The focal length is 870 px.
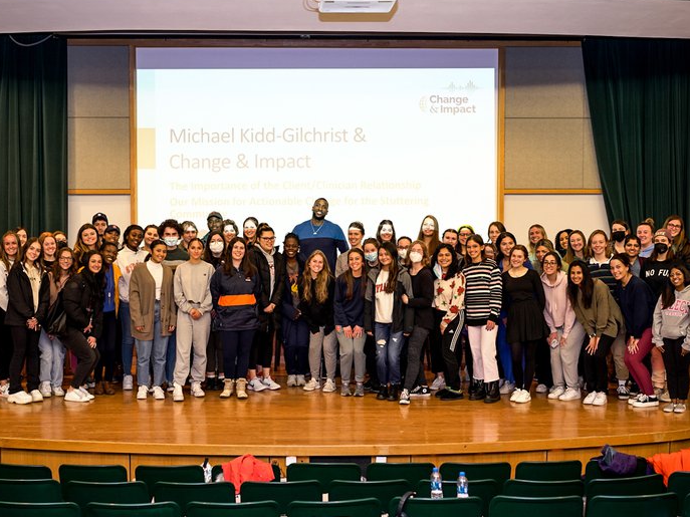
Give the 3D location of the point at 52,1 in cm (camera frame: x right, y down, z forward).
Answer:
(-289, -255, 857)

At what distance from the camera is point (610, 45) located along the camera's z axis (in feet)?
34.9

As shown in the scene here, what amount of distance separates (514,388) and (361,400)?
1509mm

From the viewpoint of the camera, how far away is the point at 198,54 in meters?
10.4

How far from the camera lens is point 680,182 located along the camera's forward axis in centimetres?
1062

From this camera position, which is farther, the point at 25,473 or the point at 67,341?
the point at 67,341

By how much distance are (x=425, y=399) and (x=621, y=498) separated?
11.9 feet

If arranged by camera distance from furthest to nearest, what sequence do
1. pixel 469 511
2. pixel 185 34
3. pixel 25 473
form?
1. pixel 185 34
2. pixel 25 473
3. pixel 469 511

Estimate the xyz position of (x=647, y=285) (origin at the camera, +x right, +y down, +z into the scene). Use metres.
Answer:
(2.61, 0.23, 7.60)

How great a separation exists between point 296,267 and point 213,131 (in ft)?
9.73

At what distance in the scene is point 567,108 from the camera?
10.8 m

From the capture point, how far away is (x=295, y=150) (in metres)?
10.4

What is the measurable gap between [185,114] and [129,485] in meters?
6.51

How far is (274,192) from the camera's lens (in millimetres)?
10386

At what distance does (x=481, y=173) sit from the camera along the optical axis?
10.6m

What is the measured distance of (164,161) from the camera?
1037cm

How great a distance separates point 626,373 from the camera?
26.1ft

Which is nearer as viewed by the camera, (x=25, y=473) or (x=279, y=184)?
(x=25, y=473)

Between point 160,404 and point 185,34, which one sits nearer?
point 160,404

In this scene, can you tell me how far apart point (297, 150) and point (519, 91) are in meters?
2.80

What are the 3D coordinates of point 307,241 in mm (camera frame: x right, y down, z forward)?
(-369, -170, 8665)

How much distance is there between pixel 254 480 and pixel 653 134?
290 inches

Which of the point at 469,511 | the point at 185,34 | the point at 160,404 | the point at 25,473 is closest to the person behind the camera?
the point at 469,511
